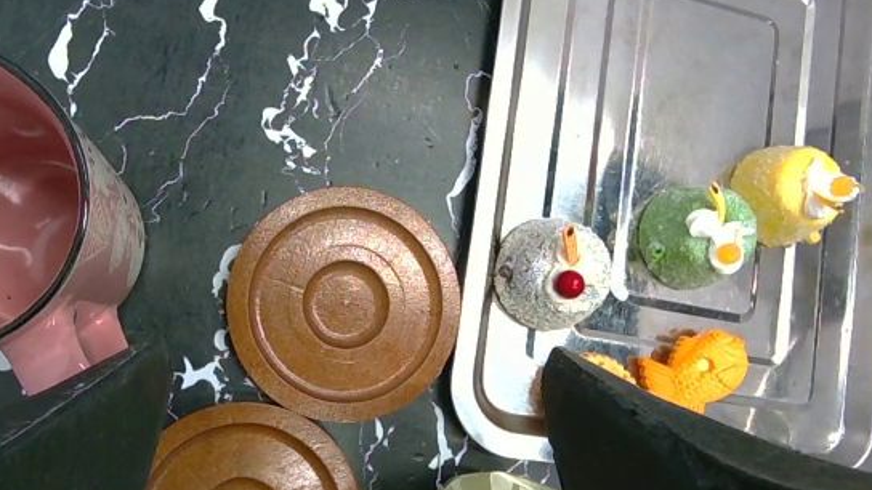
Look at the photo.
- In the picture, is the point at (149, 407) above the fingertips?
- No.
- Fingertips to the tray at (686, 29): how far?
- 12.3 inches from the fingertips.
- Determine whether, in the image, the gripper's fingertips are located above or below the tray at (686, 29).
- In the image, the gripper's fingertips are below the tray at (686, 29).
